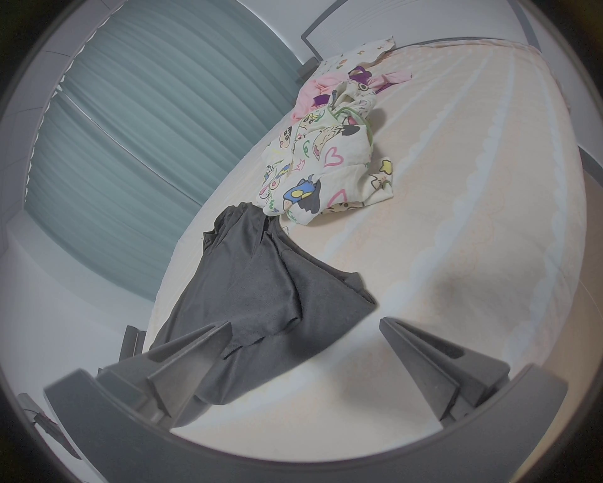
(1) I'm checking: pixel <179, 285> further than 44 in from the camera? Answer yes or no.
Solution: No.
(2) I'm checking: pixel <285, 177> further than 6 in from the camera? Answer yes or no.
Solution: Yes.
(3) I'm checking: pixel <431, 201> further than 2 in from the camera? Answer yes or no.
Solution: Yes.
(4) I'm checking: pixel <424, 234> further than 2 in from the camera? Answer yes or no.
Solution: Yes.
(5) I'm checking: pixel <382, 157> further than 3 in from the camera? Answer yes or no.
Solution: Yes.
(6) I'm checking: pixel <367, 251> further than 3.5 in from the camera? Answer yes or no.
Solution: Yes.
